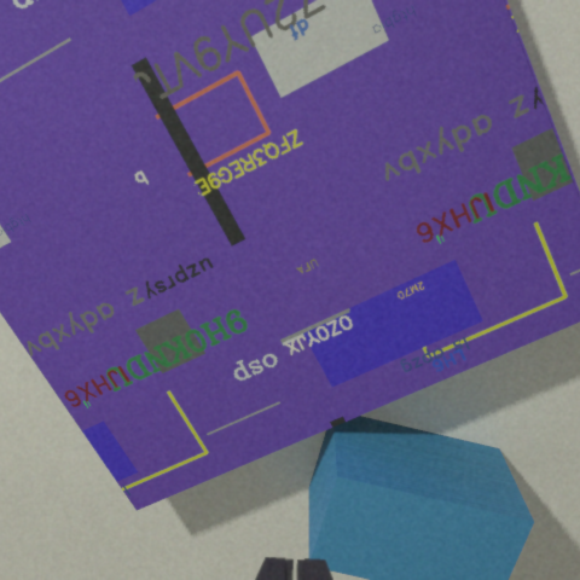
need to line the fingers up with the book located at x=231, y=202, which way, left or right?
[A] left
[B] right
A
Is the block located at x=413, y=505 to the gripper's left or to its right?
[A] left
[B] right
B
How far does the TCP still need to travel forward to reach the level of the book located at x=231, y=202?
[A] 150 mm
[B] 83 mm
B
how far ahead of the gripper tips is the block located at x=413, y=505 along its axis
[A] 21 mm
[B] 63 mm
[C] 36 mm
B
